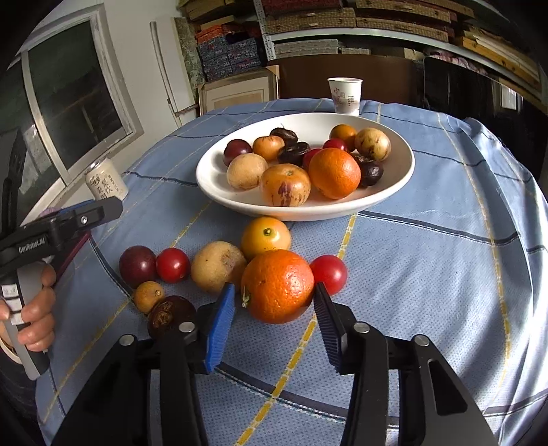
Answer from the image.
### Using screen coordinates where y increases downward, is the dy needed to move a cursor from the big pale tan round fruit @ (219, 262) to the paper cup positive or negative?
negative

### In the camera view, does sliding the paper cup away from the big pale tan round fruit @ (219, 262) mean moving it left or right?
right

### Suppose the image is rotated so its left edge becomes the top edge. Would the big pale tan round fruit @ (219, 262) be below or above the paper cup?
above

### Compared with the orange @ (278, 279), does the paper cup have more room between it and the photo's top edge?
no

